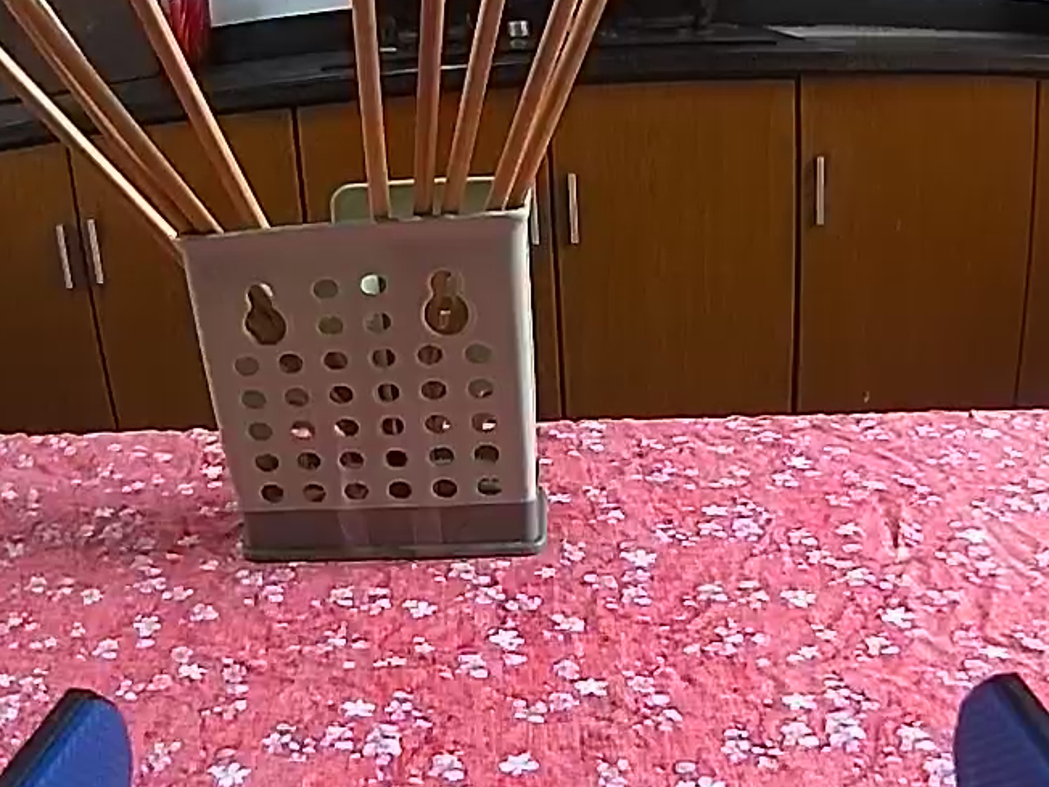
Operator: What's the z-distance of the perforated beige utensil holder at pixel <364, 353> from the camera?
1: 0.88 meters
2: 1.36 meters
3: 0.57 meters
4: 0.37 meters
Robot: 4
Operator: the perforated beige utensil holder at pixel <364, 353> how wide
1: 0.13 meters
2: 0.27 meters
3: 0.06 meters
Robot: 1
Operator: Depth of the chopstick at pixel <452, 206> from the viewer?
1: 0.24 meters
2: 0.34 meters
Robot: 2
